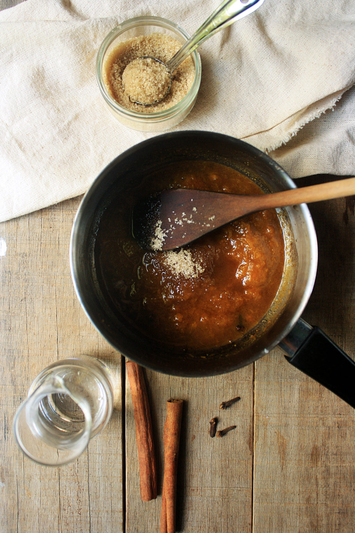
Prompt: I'm checking: the pile of brown sugar seen at (154, 51) further than 700 millimetres from the camera? Format: JSON
Response: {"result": false}

Prompt: I'm checking: the saucepan rim seen at (212, 136) further than 570 millimetres from the camera? Format: JSON
Response: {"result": false}

Prompt: I'm checking: the clear glass bottle further than 100 millimetres from the camera? Format: JSON
Response: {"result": true}

Prompt: I'm checking: the glass jar of brown sugar seen at (139, 46) further than 200 millimetres from the camera? Format: JSON
Response: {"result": true}

Prompt: I'm checking: the cinnamon stick seen at (142, 431) further than 600 millimetres from the camera? Format: JSON
Response: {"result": false}

Prompt: I'm checking: the pumpkin sauce in pan further than 410 millimetres from the camera? Format: JSON
Response: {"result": false}

Prompt: i need the depth for point (263, 262)
Answer in millimeters. Format: JSON
Response: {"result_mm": 317}

Prompt: Can you tell how far point (189, 320) is from the camera? Answer in millimeters. Format: JSON
Response: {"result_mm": 319}

